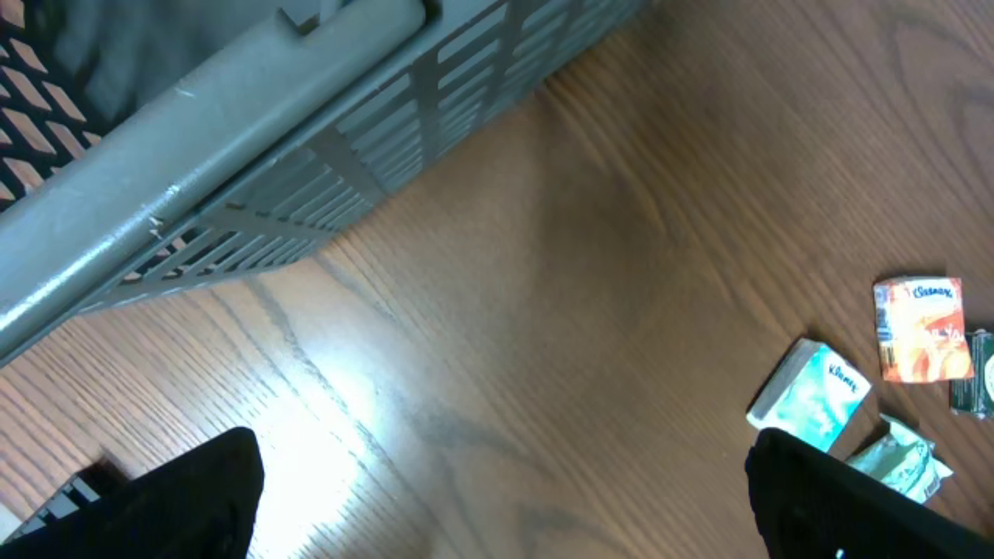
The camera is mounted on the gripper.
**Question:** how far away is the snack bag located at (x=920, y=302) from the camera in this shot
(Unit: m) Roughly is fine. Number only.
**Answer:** 0.35

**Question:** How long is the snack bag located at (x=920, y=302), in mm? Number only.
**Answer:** 74

